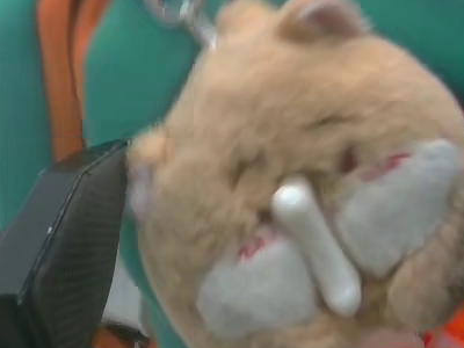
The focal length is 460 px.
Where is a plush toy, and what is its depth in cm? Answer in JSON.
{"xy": [306, 191], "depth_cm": 7.8}
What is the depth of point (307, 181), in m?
0.08
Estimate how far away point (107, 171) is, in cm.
8.7
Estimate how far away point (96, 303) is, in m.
0.08
